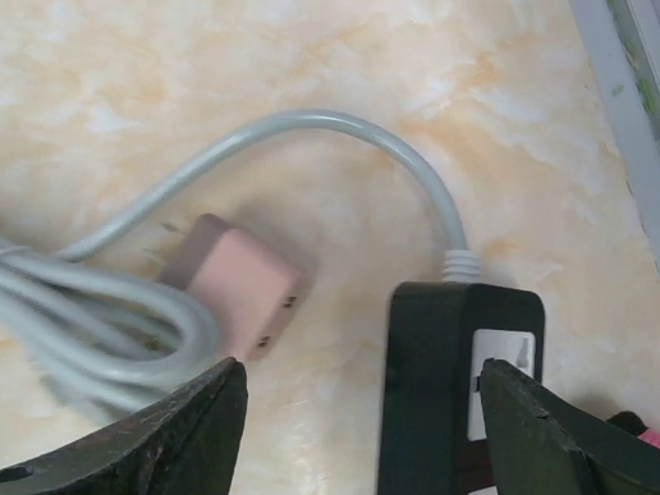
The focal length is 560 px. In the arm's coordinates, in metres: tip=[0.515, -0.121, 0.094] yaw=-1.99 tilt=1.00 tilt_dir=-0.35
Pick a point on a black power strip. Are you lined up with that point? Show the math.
Black power strip: pixel (462, 325)
Going straight down, the gripper lands at: (376, 365)
Gap right in the image ≈ 0.026 m
Gap up in the image ≈ 0.011 m
Image right, in the arm's axes = (cos(yaw), sin(yaw)) = (cos(-1.99), sin(-1.99)) = (-0.407, -0.913)
Image up, in the arm's axes = (-sin(yaw), cos(yaw)) = (0.913, -0.407)
Move = gap right × image right + gap up × image up = 0.026 × (-0.407, -0.913) + 0.011 × (0.913, -0.407) = (-0.001, -0.028) m
Target = tip + move = (0.515, -0.121) + (-0.001, -0.028) = (0.514, -0.149) m
Length of the move = √((-0.001)² + (-0.028)²) = 0.028 m
Lined up (within 0.02 m)? 0.028 ≥ 0.02, so no
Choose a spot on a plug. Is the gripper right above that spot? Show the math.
Plug: pixel (224, 267)
Going straight down, the gripper lands at: (376, 365)
Gap right in the image ≈ -0.060 m
Gap up in the image ≈ 0.036 m
Image right, in the arm's axes = (cos(yaw), sin(yaw)) = (cos(-1.99), sin(-1.99)) = (-0.407, -0.913)
Image up, in the arm's axes = (-sin(yaw), cos(yaw)) = (0.913, -0.407)
Move = gap right × image right + gap up × image up = -0.060 × (-0.407, -0.913) + 0.036 × (0.913, -0.407) = (0.057, 0.040) m
Target = tip + move = (0.515, -0.121) + (0.057, 0.040) = (0.572, -0.081) m
Length of the move = √(0.057² + 0.040²) = 0.070 m
Lined up (within 0.02 m)? 0.070 ≥ 0.02, so no
